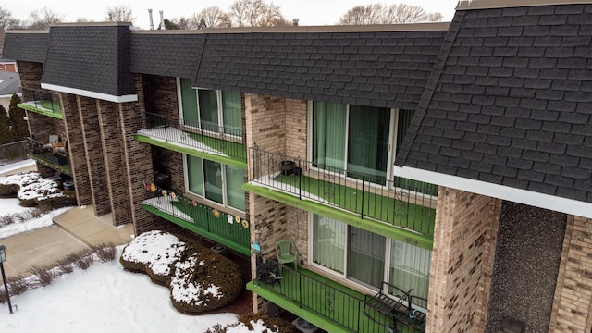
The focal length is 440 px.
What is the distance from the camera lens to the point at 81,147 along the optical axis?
668 inches

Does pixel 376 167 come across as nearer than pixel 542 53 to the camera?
No

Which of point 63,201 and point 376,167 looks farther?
point 63,201

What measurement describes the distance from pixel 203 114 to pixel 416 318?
8023 mm

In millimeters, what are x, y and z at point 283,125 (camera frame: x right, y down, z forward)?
(-281, -926, 9844)

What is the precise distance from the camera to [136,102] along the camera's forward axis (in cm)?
1360

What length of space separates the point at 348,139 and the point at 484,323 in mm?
4151

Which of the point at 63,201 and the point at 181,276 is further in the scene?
the point at 63,201

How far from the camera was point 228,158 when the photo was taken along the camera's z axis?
35.8ft

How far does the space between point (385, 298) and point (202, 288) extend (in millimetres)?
4784

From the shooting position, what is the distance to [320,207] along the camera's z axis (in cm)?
825

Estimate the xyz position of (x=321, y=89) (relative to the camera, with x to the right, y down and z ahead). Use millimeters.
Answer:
(458, -1392, 7883)

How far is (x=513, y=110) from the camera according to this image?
17.6 feet

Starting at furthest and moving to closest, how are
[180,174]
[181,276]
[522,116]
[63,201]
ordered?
1. [63,201]
2. [180,174]
3. [181,276]
4. [522,116]

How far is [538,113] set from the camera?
17.1ft

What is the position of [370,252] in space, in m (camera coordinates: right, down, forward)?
(1.54, 1.79, 9.03)

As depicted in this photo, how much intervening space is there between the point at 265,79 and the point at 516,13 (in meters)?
4.59

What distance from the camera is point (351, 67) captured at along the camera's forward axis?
761 cm

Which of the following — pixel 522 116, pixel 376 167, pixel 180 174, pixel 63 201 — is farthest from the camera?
pixel 63 201

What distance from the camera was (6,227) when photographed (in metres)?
15.9

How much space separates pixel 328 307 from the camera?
868 cm

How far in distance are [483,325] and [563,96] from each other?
14.5 feet

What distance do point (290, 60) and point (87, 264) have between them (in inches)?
351
